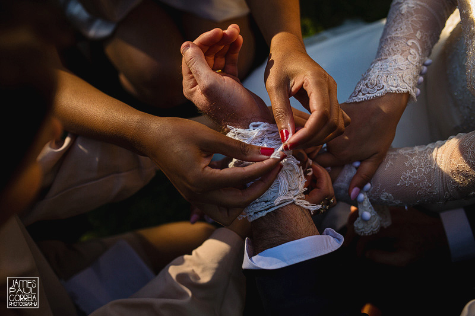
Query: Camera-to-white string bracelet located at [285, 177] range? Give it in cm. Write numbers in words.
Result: thirty-four centimetres
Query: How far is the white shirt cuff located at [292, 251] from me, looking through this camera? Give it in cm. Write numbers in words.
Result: thirty-two centimetres
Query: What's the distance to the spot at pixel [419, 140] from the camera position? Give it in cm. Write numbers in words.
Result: forty-six centimetres
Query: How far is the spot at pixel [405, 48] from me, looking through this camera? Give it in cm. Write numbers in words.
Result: forty centimetres
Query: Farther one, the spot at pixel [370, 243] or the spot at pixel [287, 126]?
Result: the spot at pixel [370, 243]
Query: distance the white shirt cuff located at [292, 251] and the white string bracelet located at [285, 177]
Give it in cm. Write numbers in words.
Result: seven centimetres
